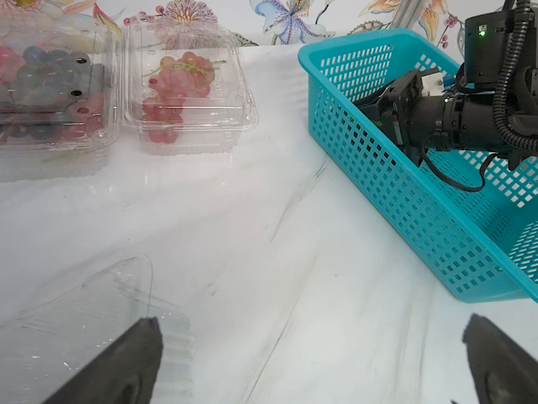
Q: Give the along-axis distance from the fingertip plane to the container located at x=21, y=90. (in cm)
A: 19.3 cm
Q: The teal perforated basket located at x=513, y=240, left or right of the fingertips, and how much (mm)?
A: 263 mm to the right
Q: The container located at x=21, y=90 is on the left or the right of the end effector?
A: Left
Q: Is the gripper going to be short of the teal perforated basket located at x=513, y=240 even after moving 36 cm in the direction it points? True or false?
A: False
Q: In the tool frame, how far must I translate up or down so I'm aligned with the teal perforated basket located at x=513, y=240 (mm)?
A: 191 mm down
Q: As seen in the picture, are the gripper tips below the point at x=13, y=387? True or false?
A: False
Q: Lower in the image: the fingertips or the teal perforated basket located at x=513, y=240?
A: The fingertips
